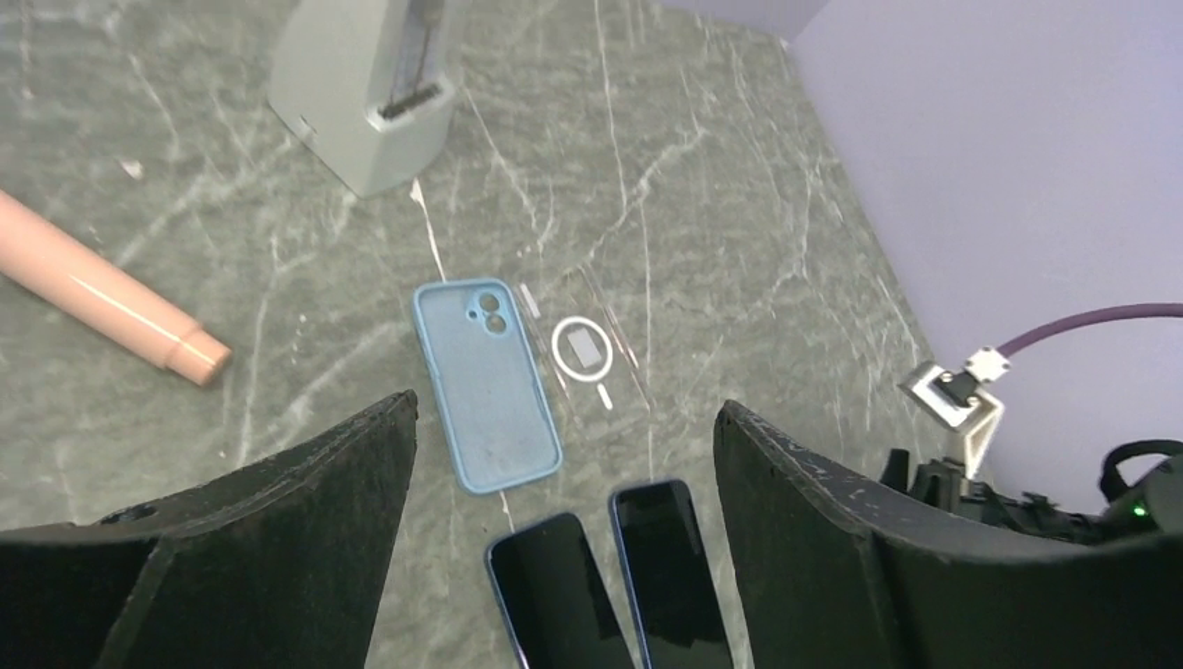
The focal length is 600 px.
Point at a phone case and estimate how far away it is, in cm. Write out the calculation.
Position in the image: (490, 397)
Edges: (456, 281), (516, 485)
Size in pixels = √((516 - 456)² + (485 - 281)²) = 213 px
Real size ≈ 15.4 cm
Distance = focal length · real size / size in pixels = 600 · 15.4 / 213 = 43.4 cm
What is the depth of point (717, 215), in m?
0.638
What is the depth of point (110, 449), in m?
0.311
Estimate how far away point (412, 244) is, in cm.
44.5
